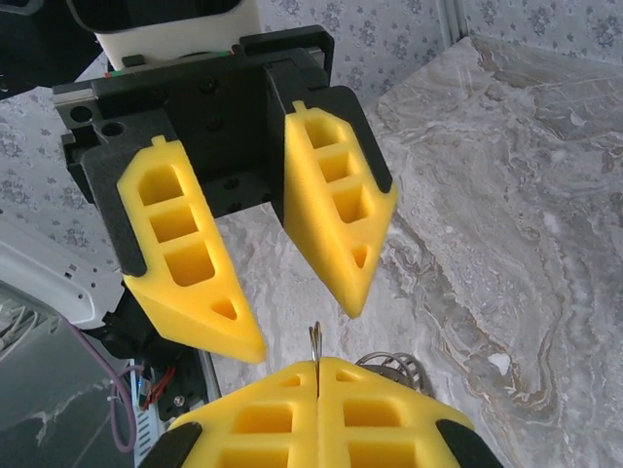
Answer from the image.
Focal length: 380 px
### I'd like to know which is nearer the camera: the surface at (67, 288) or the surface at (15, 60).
surface at (15, 60)

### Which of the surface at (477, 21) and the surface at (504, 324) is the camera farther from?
surface at (477, 21)

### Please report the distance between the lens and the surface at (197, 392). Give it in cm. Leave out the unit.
50

